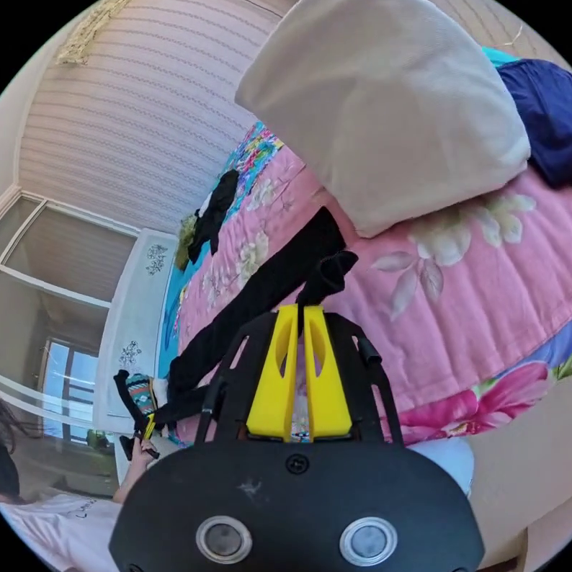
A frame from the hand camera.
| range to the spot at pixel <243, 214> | 77.9 centimeters |
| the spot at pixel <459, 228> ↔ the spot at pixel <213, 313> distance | 77.6 centimeters |
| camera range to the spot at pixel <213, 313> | 75.5 centimeters |
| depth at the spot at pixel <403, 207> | 22.1 centimeters |
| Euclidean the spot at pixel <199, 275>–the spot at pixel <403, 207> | 105.6 centimeters |
